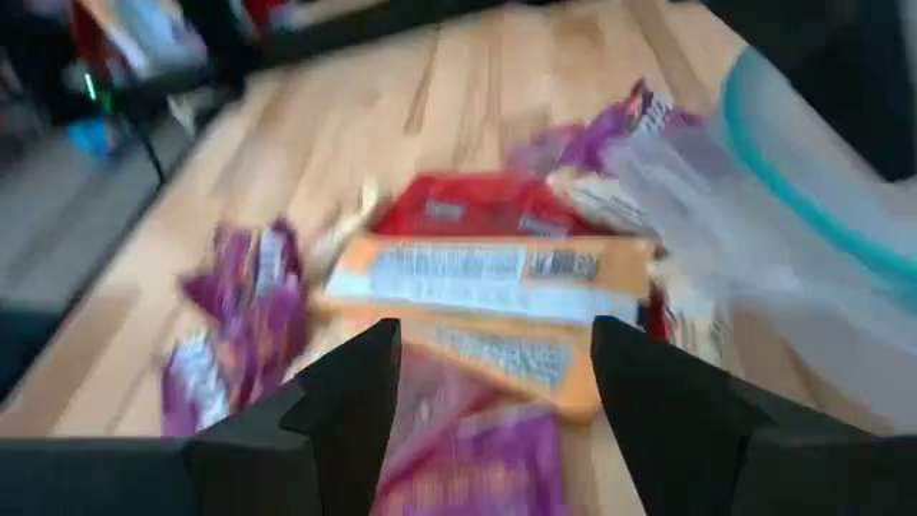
### How far the fingers are from the packet at (489, 473)? No need to be exact.
7 cm.

